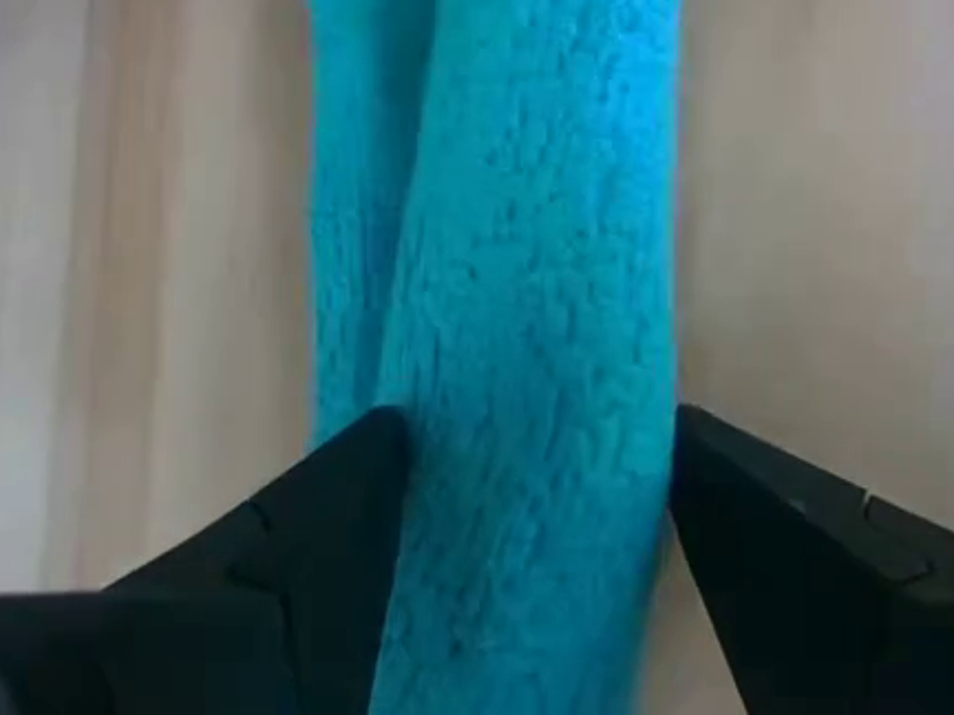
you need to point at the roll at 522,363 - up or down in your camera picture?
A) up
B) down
A)
